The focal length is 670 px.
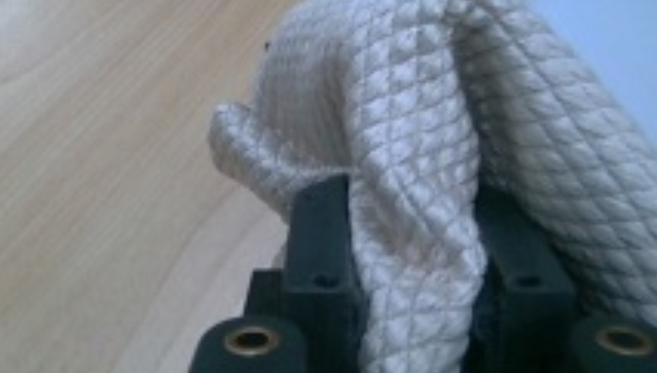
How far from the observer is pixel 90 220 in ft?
0.717

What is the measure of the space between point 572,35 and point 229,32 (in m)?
0.193

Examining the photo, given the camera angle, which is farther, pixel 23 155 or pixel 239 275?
pixel 23 155

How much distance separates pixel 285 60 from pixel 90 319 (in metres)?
0.128

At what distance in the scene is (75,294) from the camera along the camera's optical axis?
8.04 inches

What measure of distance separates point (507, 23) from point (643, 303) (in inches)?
1.53

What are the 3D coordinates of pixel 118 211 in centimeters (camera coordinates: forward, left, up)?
(22.1, 6.9, -0.8)

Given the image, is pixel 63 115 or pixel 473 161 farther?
pixel 63 115

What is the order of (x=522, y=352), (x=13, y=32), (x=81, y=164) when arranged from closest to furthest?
(x=522, y=352)
(x=81, y=164)
(x=13, y=32)

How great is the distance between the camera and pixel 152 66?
25.7 cm

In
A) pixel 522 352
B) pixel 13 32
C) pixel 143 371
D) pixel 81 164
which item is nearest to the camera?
pixel 522 352

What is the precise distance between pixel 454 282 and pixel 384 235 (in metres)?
0.012

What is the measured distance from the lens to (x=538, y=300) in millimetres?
75

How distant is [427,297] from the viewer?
0.264ft

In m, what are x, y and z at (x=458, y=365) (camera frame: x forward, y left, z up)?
(0.081, -0.016, -0.022)

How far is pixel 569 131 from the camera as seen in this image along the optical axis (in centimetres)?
8.3

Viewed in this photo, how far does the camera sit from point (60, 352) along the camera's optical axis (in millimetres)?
194

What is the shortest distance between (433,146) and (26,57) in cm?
21.6

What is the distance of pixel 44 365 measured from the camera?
192mm

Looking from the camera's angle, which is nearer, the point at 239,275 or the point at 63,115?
the point at 239,275

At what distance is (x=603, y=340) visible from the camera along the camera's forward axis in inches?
2.79

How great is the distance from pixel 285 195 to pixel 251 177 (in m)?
0.011

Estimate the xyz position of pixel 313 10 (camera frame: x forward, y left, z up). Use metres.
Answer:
(0.102, 0.002, 0.027)
